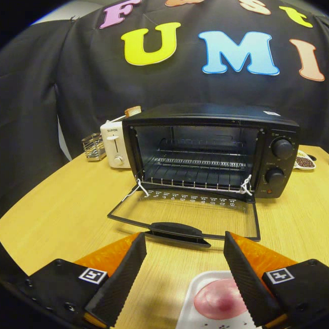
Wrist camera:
Query: ok so pixel 251,227 and the white toaster located at 114,144, which one is further away from the camera in this shot
A. pixel 251,227
B. the white toaster located at 114,144
Result: B
Query: How far back from pixel 268,144 is pixel 68,153 along the optical axis?
A. 70.0 centimeters
B. 12.9 centimeters
C. 39.8 centimeters
D. 22.6 centimeters
Result: A
Query: Need depth of the door handle located at 176,232 from the camera.
A. 10.4 centimeters
B. 46.8 centimeters
C. 22.1 centimeters
D. 4.9 centimeters
Result: C
Query: At what distance from the camera does pixel 189,246 appear?
A. 38.2 centimeters
B. 22.9 centimeters
Result: B
Query: Camera-to-pixel 295,222 range?
A. 42.1 centimeters
B. 21.6 centimeters
Result: B
Query: How far off is pixel 214,278 from whoever took this picture?
A. 8.6 centimeters
B. 4.6 centimeters
C. 30.4 centimeters
D. 16.2 centimeters
Result: D
Query: Need depth of pixel 288,158 from the camera.
A. 22.2 centimeters
B. 14.7 centimeters
Result: A
